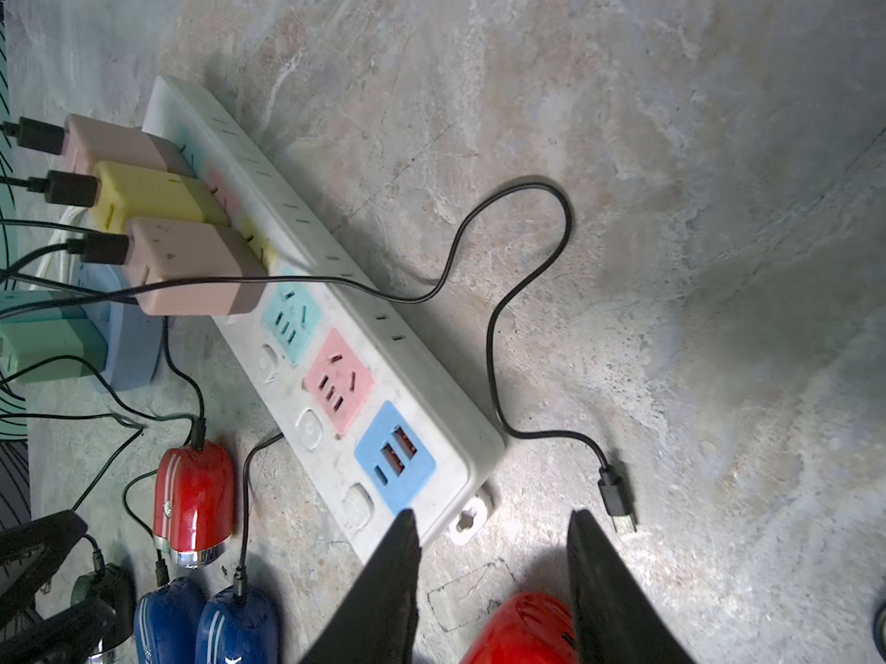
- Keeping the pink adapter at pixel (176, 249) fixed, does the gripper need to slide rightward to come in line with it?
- No.
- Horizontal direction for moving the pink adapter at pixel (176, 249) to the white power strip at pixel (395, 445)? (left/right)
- Right.
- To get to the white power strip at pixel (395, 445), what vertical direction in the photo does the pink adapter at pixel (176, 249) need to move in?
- Down.
